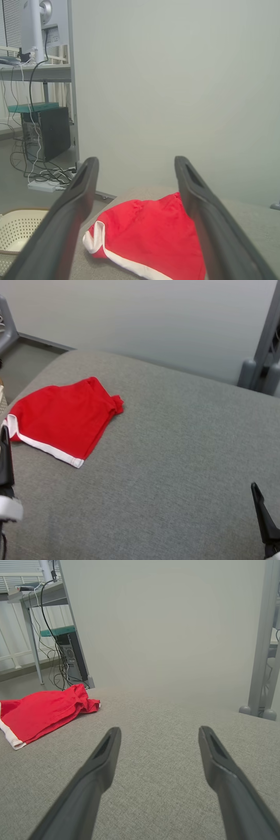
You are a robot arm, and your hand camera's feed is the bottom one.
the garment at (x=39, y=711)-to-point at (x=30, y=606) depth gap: 967 mm.
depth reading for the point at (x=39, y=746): 346 mm.
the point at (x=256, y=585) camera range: 481 mm.
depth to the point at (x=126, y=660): 956 mm.
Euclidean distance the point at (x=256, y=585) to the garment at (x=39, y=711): 621 mm.
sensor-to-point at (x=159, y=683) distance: 860 mm.
